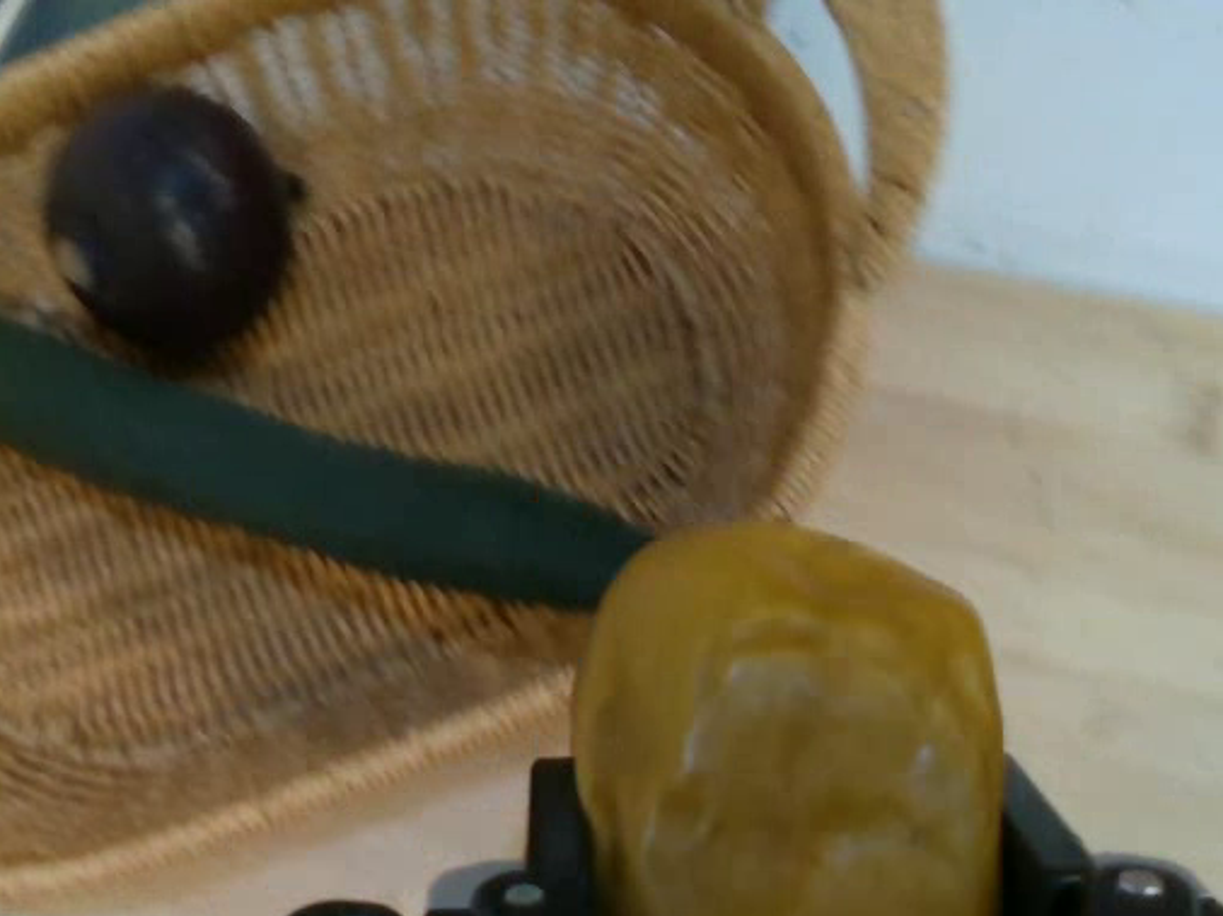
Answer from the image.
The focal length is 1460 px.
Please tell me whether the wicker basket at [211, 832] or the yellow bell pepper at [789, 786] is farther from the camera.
wicker basket
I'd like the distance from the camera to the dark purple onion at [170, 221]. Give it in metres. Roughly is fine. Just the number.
0.43
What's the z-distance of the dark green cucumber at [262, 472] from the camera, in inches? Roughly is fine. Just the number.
16
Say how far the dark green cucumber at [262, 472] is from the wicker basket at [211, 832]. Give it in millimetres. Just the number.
104
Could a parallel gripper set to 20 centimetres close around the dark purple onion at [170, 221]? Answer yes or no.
Yes.
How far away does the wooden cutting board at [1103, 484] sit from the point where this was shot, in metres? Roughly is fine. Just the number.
0.42
